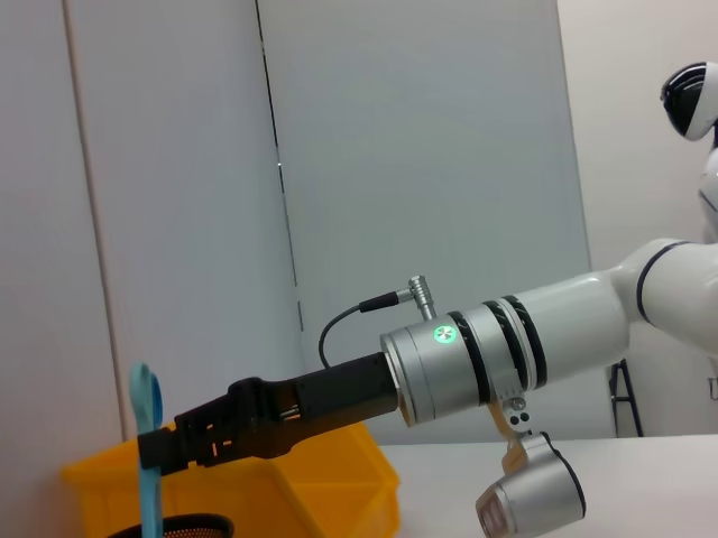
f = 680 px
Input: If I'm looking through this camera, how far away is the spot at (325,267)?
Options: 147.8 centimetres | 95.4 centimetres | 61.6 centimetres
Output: 95.4 centimetres
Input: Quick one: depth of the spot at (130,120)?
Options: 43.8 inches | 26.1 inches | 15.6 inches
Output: 26.1 inches
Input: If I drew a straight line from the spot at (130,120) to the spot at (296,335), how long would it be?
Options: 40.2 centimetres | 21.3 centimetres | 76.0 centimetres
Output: 40.2 centimetres
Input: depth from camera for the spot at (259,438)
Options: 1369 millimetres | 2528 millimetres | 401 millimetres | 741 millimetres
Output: 401 millimetres
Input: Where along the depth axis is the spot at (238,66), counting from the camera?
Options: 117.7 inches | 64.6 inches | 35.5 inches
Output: 35.5 inches
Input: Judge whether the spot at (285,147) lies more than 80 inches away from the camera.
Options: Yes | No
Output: No
